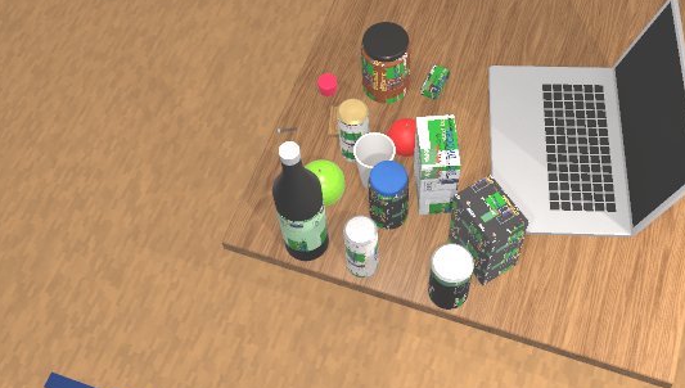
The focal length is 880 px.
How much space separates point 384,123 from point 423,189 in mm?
219

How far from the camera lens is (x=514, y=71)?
1648 millimetres

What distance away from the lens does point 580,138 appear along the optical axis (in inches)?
61.86

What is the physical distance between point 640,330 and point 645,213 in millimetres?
190

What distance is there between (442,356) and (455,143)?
3.093 feet

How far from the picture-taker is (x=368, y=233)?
1.368m

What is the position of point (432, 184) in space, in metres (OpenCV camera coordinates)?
(0.146, -0.016, 1.433)

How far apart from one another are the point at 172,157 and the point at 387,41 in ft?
3.763

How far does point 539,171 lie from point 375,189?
0.324 m

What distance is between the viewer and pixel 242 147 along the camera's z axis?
8.288 ft

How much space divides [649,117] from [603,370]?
2.963 feet

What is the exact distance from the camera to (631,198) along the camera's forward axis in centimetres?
149.4

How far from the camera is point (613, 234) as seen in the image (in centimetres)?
148.2

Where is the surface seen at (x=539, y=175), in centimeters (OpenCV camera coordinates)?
(34.5, -3.3, 154.1)

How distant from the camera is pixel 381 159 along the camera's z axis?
1.550m

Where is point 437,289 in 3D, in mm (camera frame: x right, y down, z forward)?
(149, 150, 1386)

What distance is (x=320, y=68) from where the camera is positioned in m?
1.688

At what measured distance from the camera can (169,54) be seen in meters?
2.697
